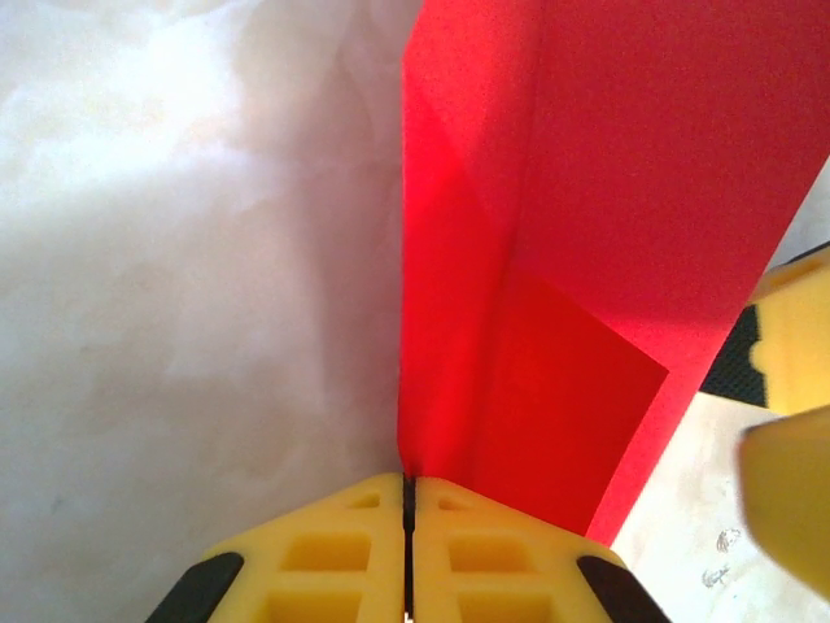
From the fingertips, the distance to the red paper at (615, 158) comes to 7.6cm.
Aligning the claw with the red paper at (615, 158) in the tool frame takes 4.0cm right and 5.6cm up.
